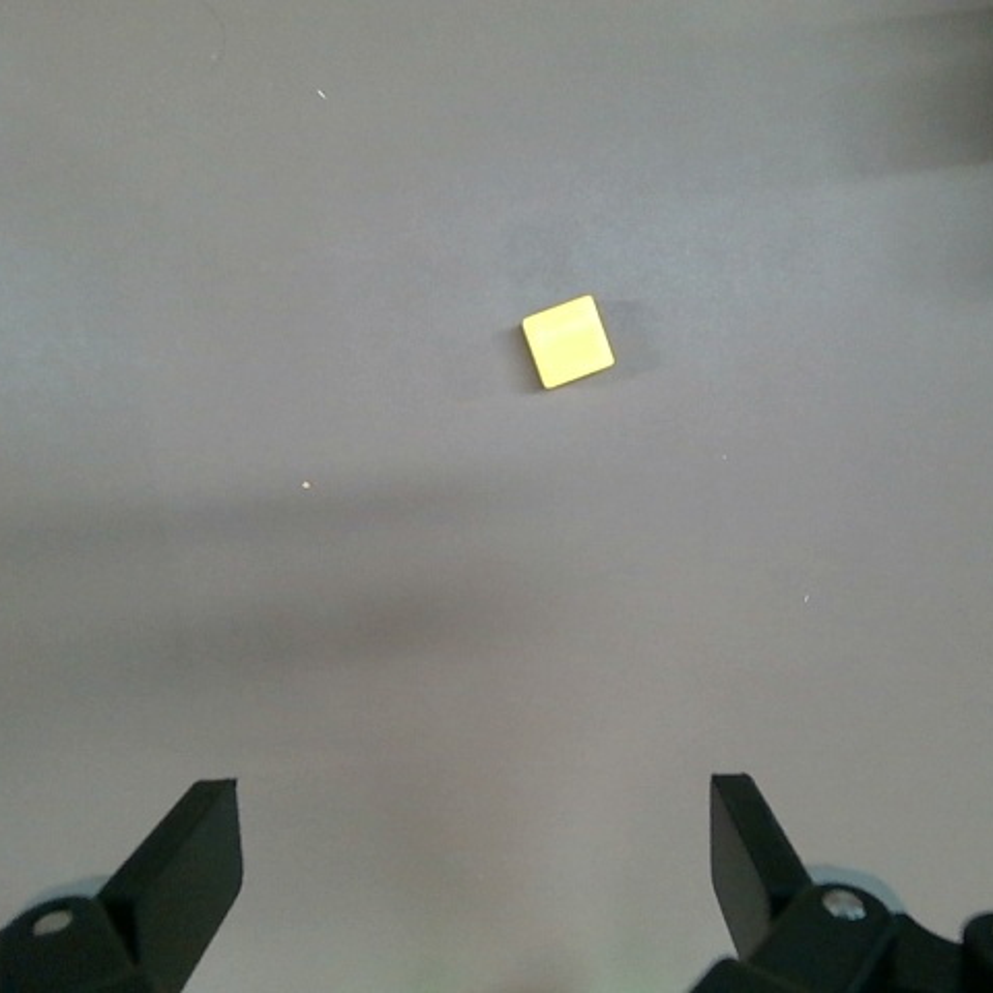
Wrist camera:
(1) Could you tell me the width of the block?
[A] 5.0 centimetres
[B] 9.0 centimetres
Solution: A
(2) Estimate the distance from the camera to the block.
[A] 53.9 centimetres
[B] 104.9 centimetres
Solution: A
